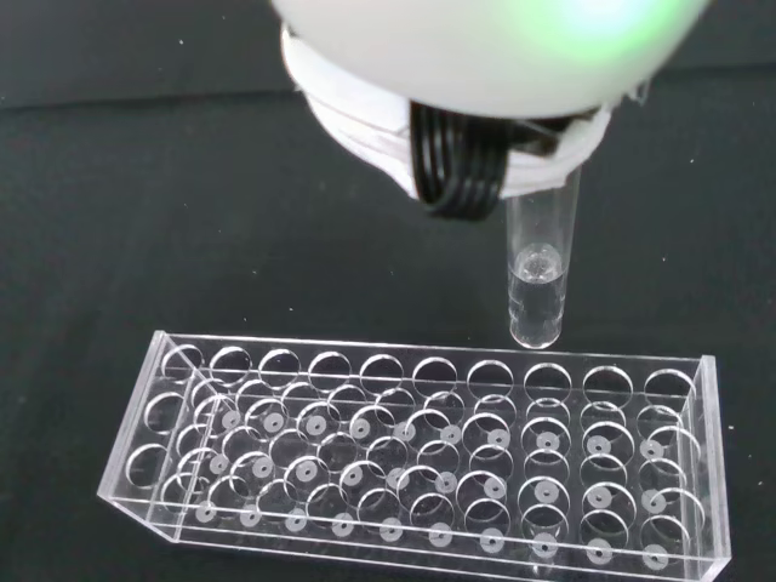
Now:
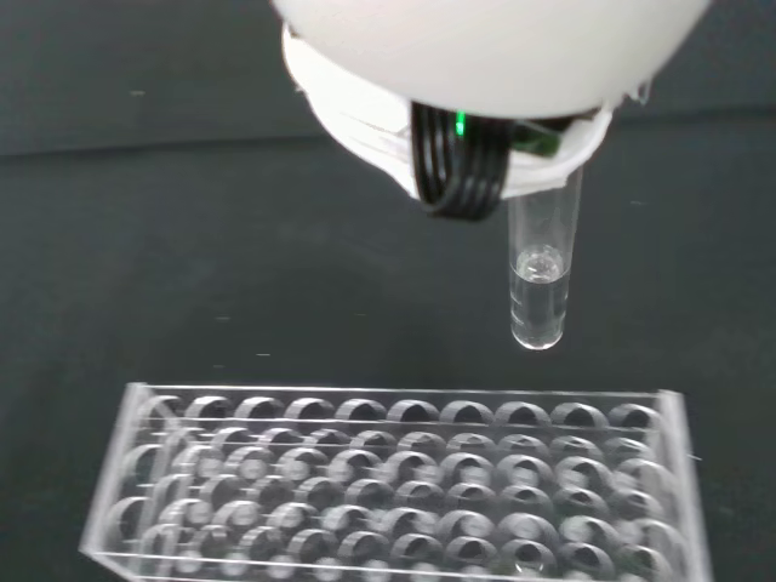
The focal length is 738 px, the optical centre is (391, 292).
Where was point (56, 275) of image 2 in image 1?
[86, 224]
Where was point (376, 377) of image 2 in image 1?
[399, 332]
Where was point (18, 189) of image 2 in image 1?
[51, 137]
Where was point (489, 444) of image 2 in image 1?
[511, 405]
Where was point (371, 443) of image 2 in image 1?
[392, 400]
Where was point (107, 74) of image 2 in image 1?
[141, 21]
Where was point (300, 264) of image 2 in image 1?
[326, 218]
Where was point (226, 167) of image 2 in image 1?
[256, 117]
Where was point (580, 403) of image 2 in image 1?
[612, 366]
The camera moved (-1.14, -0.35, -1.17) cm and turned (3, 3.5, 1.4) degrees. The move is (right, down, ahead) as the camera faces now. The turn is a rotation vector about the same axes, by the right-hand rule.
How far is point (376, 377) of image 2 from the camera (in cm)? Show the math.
In image 1: (399, 332)
Lens distortion: small
Without the rotation = (399, 332) rotated by (-3, -3.5, -1.4) degrees = (355, 371)
Shift in x = 355 − 376 = -21 px
Pixels from centre = 355 − 391 = -36 px
Depth = (focal length × move right − pixels from centre × move ahead) ÷ shift = (738 × (-1.14) − (-36) × (-1.17)) ÷ (-21) = (-841.32 − 42.12) ÷ (-21) = -883.44 ÷ (-21) = 42.1 cm
